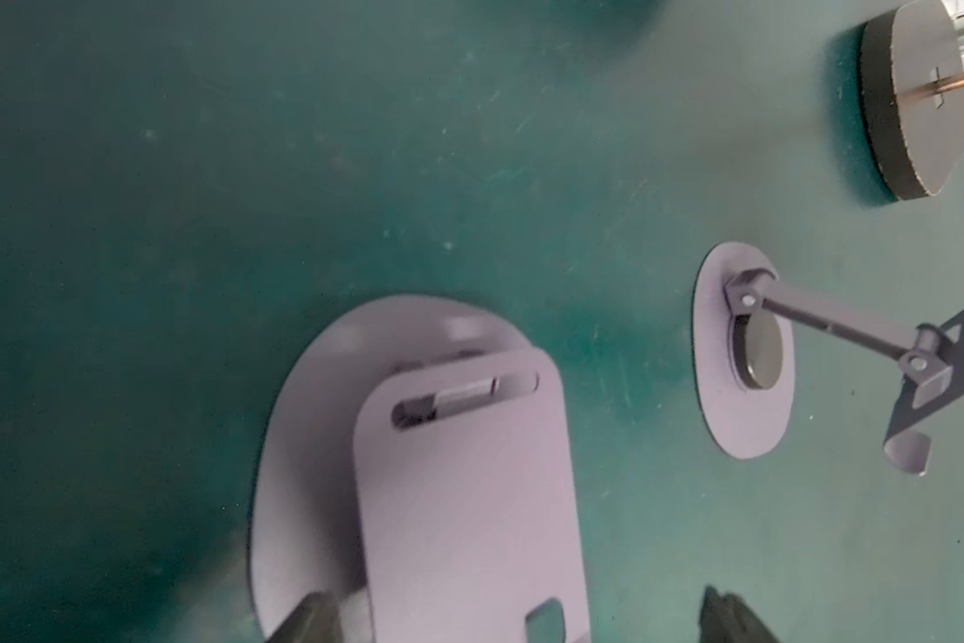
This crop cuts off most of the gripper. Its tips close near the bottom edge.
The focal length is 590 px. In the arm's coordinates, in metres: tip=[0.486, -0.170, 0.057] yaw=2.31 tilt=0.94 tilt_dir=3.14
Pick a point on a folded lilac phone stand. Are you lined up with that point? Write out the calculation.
Folded lilac phone stand: pixel (468, 517)
Spot straight below the gripper: (433, 592)
Gap right in the picture ~ 0.009 m
Gap up in the picture ~ 0.012 m
Picture right, in the arm's axes = (cos(yaw), sin(yaw)) = (cos(2.31), sin(2.31)) = (-0.674, 0.739)
Picture up, in the arm's axes = (-sin(yaw), cos(yaw)) = (-0.739, -0.674)
Move = gap right * picture right + gap up * picture up = 0.009 * (-0.674, 0.739) + 0.012 * (-0.739, -0.674) = (-0.015, -0.001) m
Target = tip + move = (0.486, -0.170) + (-0.015, -0.001) = (0.471, -0.171) m
Length of the move = sqrt((-0.015)**2 + (-0.001)**2) = 0.015 m
Lined up (within 0.02 m)? 0.015 < 0.02, so yes
